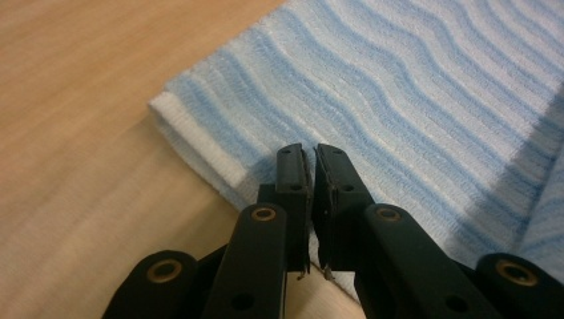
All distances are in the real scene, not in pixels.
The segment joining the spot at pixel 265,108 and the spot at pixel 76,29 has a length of 3.4 inches.
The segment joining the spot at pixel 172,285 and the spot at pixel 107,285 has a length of 2.2 inches.
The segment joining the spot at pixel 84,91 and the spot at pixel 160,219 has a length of 2.4 inches.
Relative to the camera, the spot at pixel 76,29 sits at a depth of 4.7 inches.
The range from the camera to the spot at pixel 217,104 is 4.7 inches.
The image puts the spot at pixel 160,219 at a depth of 4.0 inches.
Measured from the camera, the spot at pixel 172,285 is 2.2 inches away.
